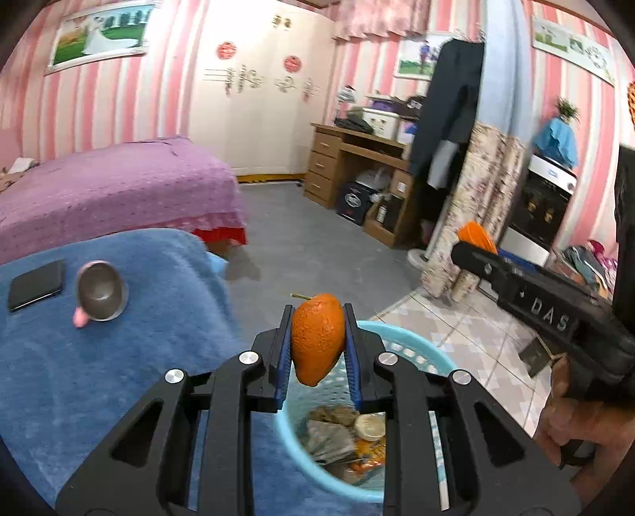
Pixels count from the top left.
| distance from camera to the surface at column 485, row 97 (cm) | 73.2 |
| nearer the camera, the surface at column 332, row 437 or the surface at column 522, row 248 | surface at column 332, row 437 |
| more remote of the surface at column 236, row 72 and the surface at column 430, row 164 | surface at column 236, row 72 |
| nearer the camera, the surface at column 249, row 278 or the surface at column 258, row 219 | surface at column 249, row 278 |
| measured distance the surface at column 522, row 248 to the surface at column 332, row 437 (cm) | 152.3 |
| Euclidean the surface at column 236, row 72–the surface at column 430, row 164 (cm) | 192.4 |
